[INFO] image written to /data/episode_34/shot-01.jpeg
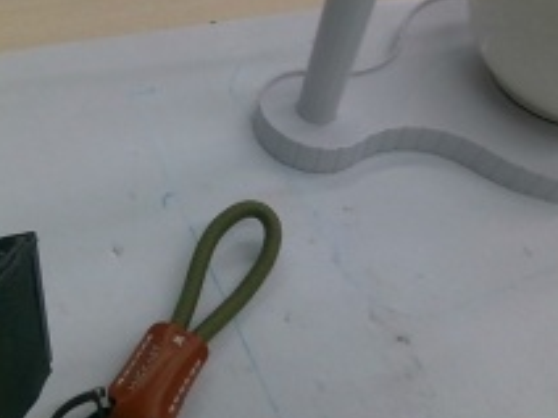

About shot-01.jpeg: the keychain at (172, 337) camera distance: 0.200 m.
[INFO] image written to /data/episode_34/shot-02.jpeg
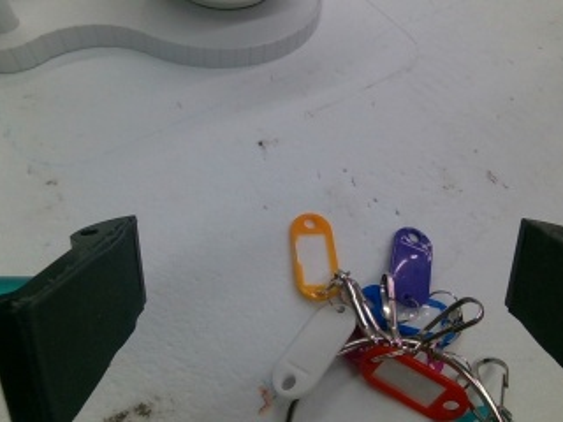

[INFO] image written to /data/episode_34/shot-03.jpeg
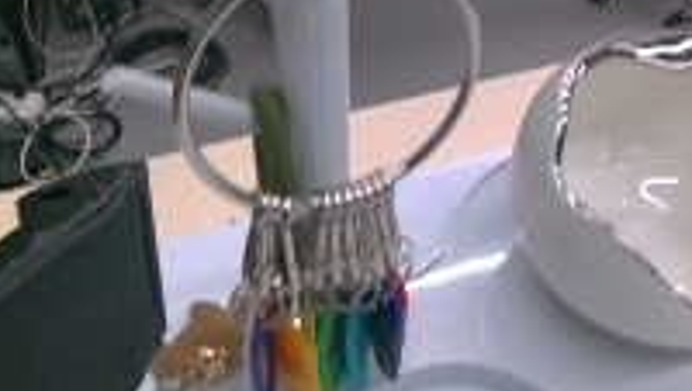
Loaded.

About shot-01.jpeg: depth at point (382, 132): 0.286 m.
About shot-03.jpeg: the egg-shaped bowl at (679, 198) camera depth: 0.334 m.
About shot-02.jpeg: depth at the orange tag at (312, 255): 0.195 m.
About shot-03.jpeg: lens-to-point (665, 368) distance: 0.304 m.
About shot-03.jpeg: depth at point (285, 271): 0.246 m.
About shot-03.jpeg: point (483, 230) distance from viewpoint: 0.360 m.
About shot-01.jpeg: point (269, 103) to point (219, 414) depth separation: 0.082 m.
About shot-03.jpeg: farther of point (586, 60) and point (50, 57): Point (50, 57).
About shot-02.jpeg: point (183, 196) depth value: 0.205 m.
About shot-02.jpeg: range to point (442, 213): 0.220 m.
